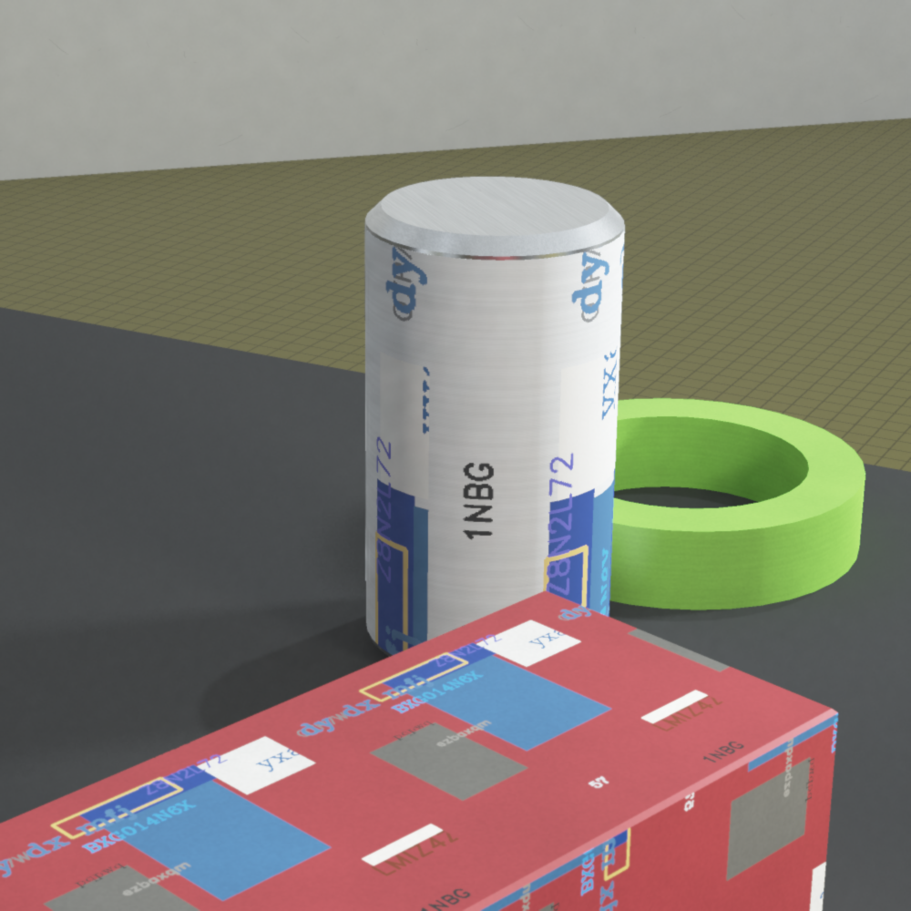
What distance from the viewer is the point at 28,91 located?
3.56 m

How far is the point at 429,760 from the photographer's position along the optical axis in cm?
35.3

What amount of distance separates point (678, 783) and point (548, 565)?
8.99 inches

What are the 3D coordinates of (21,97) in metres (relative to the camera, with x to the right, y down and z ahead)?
(-0.689, -0.568, 3.564)

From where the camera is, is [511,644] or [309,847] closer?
[309,847]

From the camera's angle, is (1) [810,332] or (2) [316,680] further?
(1) [810,332]

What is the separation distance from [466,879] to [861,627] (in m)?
0.32

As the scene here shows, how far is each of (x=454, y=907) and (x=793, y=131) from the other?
12.379 feet

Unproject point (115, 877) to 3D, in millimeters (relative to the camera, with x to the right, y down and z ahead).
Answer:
(-49, 60, 320)

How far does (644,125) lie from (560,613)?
11.784ft

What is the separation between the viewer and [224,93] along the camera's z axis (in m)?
3.67

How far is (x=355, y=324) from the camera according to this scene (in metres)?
2.92

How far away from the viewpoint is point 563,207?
1.866ft

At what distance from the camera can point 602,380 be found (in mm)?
568

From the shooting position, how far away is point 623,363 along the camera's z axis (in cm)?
278.9

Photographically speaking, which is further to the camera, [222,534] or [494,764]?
[222,534]

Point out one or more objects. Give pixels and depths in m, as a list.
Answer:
- can (488, 401): 0.555 m

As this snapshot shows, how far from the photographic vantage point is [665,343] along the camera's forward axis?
2.86 metres
